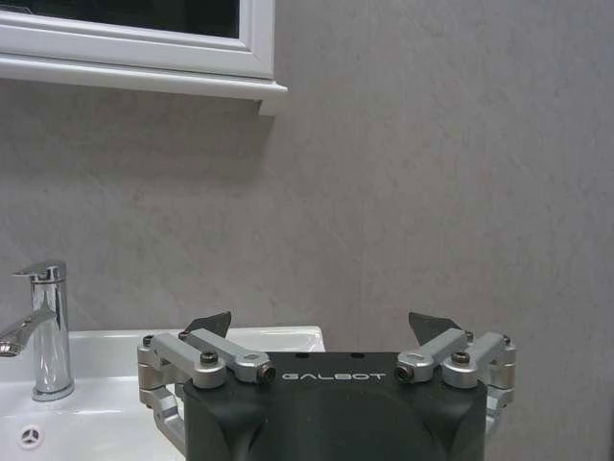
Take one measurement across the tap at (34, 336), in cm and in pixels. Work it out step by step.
Real size ≈ 19.0 cm
Opposite edges: (30, 266), (39, 401)
Apparent size = sqrt((39 - 30)^2 + (401 - 266)^2) = 135 px
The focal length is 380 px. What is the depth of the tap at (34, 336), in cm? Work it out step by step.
Depth = focal length * real size / apparent size = 380 * 19.0 / 135 = 53.5 cm
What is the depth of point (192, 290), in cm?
63.1
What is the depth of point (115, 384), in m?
0.564
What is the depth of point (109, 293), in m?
0.605
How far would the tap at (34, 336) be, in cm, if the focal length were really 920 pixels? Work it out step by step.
Depth = focal length * real size / apparent size = 920 * 19.0 / 135 = 129.5 cm
